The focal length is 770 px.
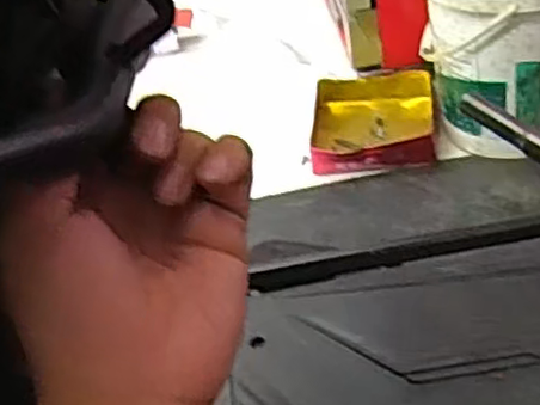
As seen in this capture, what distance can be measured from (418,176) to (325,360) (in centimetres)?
81.7

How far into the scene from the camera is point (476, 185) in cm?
132.2

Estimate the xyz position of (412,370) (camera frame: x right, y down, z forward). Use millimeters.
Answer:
(116, 137, 617)

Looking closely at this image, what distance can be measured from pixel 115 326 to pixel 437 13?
1.125m

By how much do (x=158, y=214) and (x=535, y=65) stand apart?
1.060 metres

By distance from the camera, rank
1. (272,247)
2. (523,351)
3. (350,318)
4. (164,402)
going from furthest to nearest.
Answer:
(272,247) → (350,318) → (523,351) → (164,402)

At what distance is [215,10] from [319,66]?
0.381m

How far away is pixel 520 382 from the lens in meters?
0.586

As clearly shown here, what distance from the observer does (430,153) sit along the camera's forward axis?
143.9 centimetres

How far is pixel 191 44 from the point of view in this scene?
1888 mm

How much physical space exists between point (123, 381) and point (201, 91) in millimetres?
1449

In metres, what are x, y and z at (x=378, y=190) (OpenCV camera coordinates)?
(0.196, -0.022, 1.379)

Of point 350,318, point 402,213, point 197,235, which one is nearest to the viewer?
point 197,235

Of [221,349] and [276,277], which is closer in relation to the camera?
[221,349]

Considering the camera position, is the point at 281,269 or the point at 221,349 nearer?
the point at 221,349

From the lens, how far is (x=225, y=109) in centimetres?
163.0

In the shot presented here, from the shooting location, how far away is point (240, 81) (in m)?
1.730

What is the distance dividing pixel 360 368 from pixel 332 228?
27.96 inches

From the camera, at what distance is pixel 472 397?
1.937ft

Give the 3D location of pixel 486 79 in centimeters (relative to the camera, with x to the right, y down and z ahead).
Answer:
(37.2, -21.2, 128.8)

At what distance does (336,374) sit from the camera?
63.1 centimetres

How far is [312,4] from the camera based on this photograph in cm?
197.0

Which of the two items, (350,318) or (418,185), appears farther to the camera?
(418,185)
